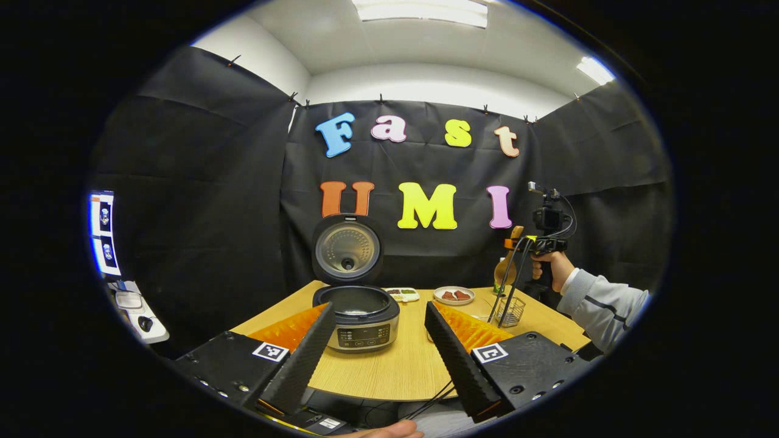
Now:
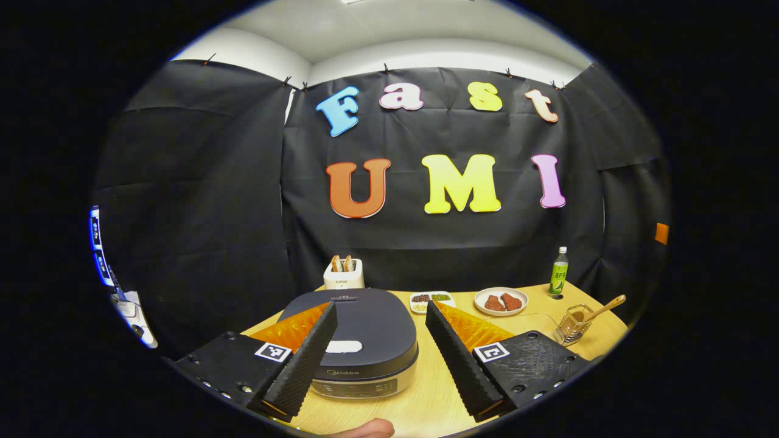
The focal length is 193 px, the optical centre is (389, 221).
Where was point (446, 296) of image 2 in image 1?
[412, 291]
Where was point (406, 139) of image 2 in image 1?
[388, 167]
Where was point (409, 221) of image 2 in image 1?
[385, 233]
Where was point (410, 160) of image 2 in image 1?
[390, 185]
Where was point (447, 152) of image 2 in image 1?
[419, 181]
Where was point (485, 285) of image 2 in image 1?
[442, 284]
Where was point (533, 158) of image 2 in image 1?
[488, 188]
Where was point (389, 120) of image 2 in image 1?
[377, 149]
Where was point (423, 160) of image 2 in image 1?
[400, 186]
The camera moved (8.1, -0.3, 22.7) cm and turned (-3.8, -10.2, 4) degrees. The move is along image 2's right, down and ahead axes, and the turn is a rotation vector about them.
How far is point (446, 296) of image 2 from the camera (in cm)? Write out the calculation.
In image 1: (412, 291)
Lens distortion: too large to triangulate
Depth ≈ 64.9 cm
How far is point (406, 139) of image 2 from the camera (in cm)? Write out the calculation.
In image 1: (388, 167)
Lens distortion: too large to triangulate
Depth ≈ 83.9 cm
